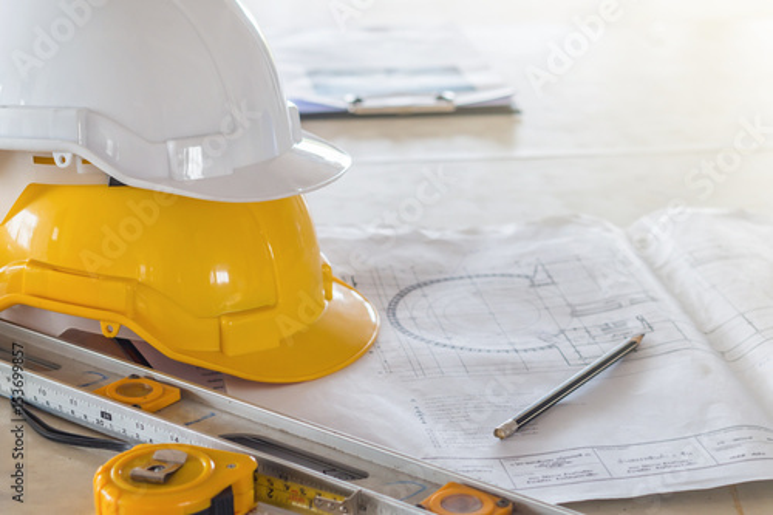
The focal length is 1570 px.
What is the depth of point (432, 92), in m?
1.716
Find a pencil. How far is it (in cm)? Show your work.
Position in the image: (566, 388)
Endpoints: (493, 435), (643, 336)
Size in the image = √((643 - 493)² + (435 - 336)²) = 180 px
Real size ≈ 12.1 cm
Distance = focal length × real size / size in the image = 1570 × 12.1 / 180 = 105.5 cm
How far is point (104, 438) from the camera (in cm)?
98.8
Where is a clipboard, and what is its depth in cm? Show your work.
Position in the image: (387, 73)
Endpoints: (279, 67), (514, 92)
Size in the image = √((514 - 279)² + (92 - 67)²) = 236 px
Real size ≈ 26.8 cm
Distance = focal length × real size / size in the image = 1570 × 26.8 / 236 = 178.3 cm
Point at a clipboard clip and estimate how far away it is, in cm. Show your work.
Position in the image: (402, 104)
Endpoints: (347, 105), (455, 102)
Size in the image = √((455 - 347)² + (105 - 102)²) = 108 px
Real size ≈ 11.4 cm
Distance = focal length × real size / size in the image = 1570 × 11.4 / 108 = 165.7 cm
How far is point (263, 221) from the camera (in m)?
1.082
